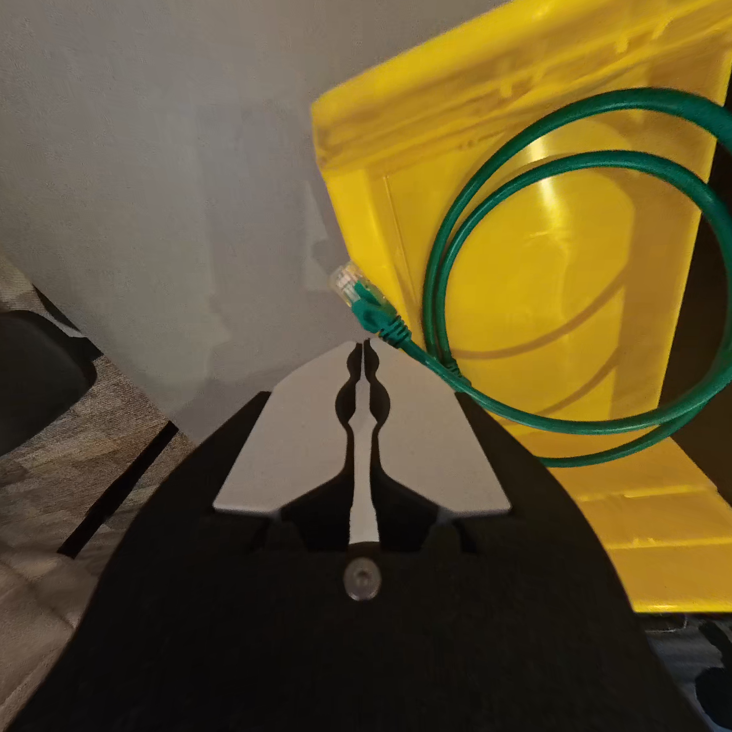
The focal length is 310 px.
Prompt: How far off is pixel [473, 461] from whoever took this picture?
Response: The camera is 0.073 m from pixel [473, 461].

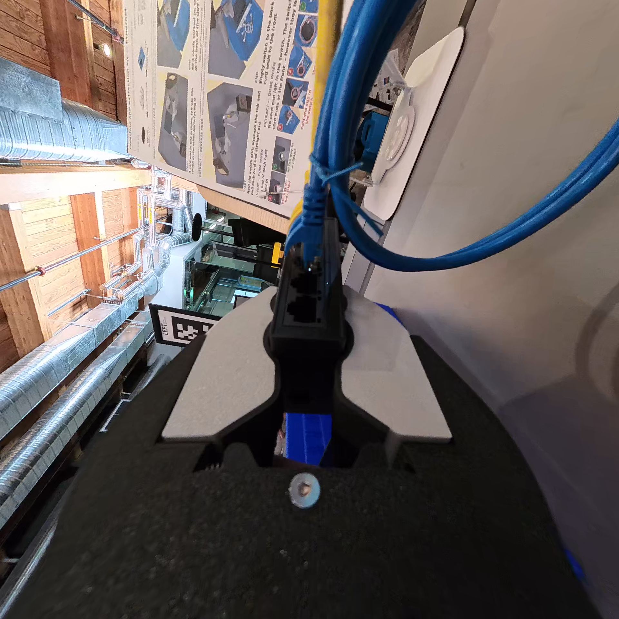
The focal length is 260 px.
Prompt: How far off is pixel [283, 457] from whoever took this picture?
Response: The camera is 0.142 m from pixel [283, 457].

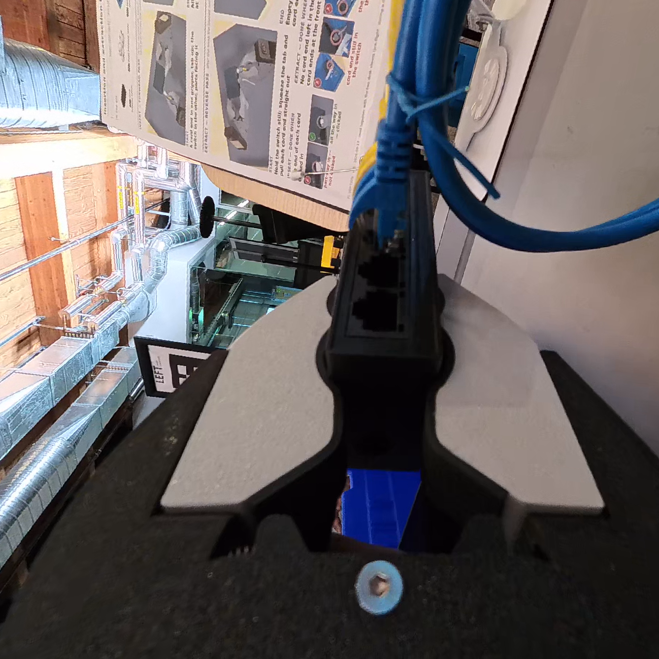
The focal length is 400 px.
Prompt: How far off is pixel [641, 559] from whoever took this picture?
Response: The camera is 0.051 m from pixel [641, 559].

